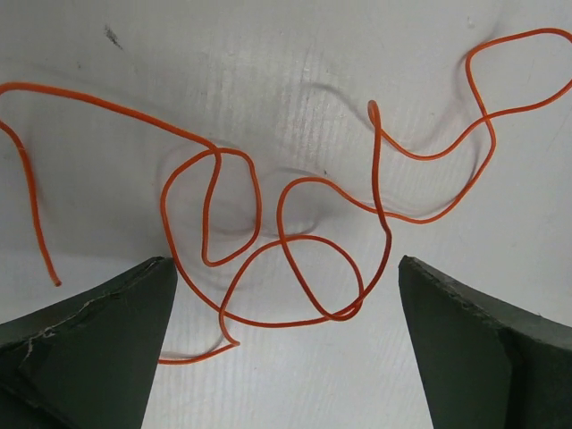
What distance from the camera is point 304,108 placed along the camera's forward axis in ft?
0.49

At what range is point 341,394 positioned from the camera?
215 mm

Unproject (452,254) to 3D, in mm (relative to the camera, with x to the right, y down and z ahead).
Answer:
(87, 21, 200)

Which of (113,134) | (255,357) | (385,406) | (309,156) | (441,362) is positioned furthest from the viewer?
(385,406)

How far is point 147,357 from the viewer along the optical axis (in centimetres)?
12.2

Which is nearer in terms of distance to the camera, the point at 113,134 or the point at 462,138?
the point at 113,134

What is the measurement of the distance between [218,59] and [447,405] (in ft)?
0.42

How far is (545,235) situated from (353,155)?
137mm

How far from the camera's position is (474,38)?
6.25 inches

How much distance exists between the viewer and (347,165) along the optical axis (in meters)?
0.16

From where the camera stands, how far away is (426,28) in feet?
0.50

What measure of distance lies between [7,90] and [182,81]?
0.05m

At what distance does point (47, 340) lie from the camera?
73 mm

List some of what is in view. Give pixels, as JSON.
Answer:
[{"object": "single orange-red cable", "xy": [376, 161]}]

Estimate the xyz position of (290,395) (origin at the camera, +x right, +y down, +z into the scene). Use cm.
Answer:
(0.2, 9.5, 20.3)

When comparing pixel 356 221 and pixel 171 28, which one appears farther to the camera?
pixel 356 221

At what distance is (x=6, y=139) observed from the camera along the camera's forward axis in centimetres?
12.3

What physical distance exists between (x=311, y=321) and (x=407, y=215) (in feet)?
0.23
